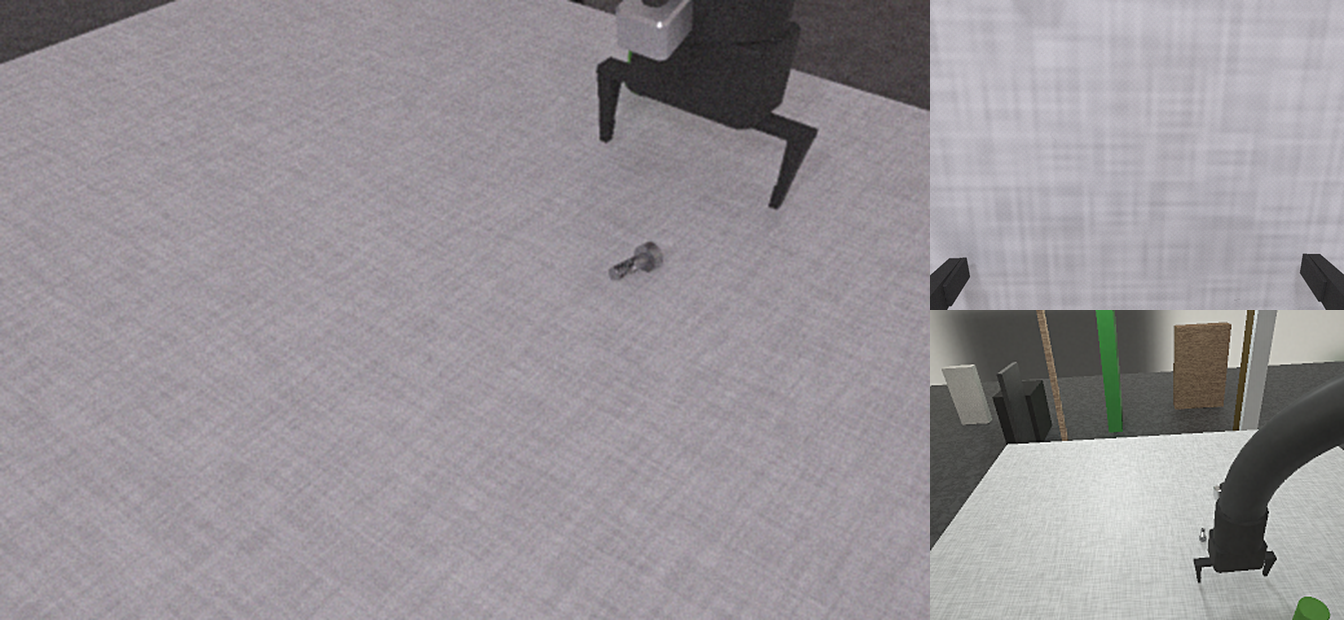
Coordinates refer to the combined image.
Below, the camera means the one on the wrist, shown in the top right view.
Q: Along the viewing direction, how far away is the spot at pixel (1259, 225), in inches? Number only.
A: 5.2
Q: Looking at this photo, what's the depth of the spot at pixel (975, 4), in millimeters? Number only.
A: 106
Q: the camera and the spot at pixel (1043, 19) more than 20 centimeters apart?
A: No.
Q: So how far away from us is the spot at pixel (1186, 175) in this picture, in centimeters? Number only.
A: 12.4
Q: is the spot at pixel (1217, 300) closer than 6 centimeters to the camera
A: No.
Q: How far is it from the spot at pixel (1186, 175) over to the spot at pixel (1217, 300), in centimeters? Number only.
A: 5.0
